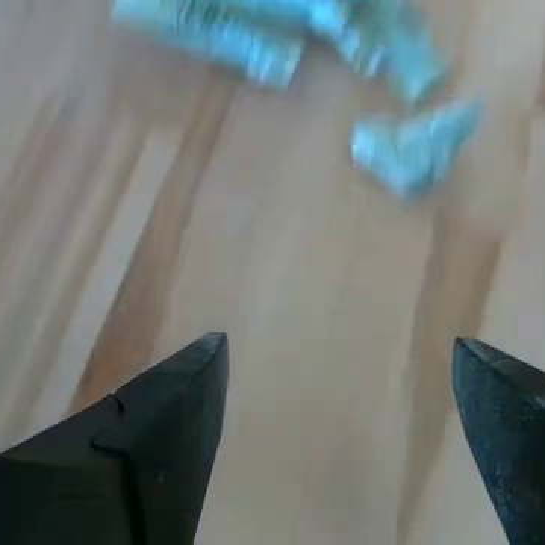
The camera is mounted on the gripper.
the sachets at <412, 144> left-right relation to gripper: Right
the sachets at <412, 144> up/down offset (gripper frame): Up by 4.1 centimetres
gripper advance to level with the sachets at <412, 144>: 8.3 centimetres
